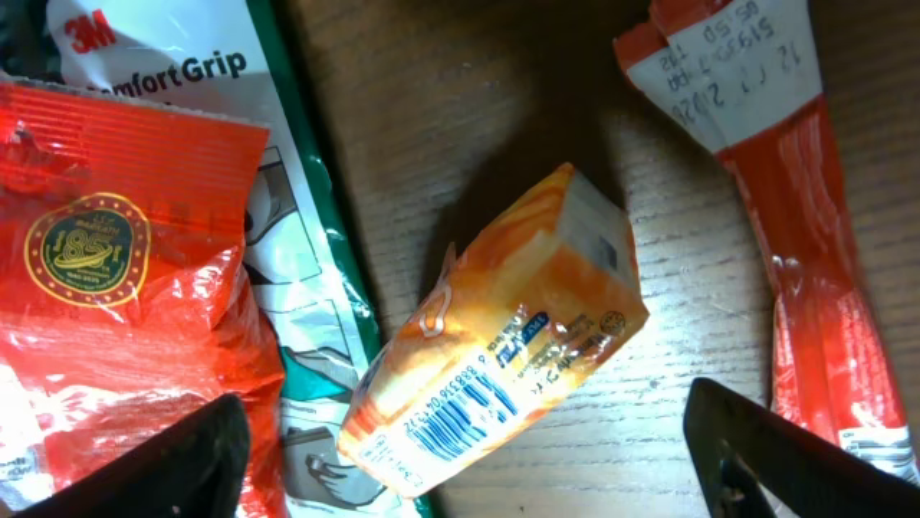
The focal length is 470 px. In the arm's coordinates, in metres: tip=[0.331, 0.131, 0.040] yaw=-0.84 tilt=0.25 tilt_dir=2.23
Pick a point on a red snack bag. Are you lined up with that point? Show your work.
Red snack bag: pixel (135, 331)
Where the gripper would land: (454, 428)
Error right in the picture ≈ -0.082 m
Error up in the picture ≈ 0.008 m
Picture right, in the arm's axes = (cos(yaw), sin(yaw)) = (cos(-0.84), sin(-0.84)) = (0.667, -0.745)
Picture up, in the arm's axes = (-sin(yaw), cos(yaw)) = (0.745, 0.667)
Move = error right × picture right + error up × picture up = -0.082 × (0.667, -0.745) + 0.008 × (0.745, 0.667) = (-0.049, 0.066) m
Target = tip + move = (0.331, 0.131) + (-0.049, 0.066) = (0.282, 0.197) m
Length of the move = √((-0.049)² + 0.066²) = 0.082 m
Lined up (within 0.02 m)? 0.082 ≥ 0.02, so no
